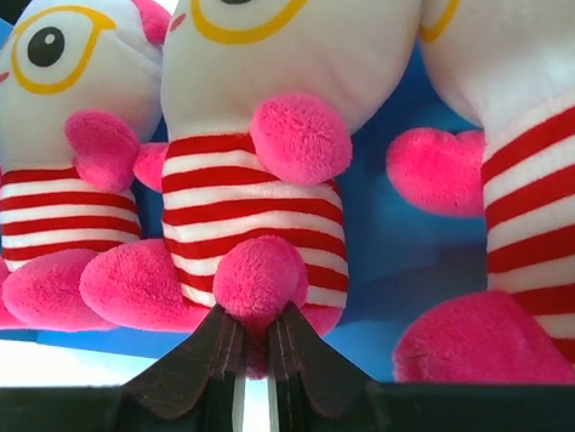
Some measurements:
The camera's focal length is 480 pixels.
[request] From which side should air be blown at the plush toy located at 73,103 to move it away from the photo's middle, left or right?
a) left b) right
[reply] b
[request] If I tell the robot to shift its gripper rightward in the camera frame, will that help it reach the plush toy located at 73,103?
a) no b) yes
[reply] a
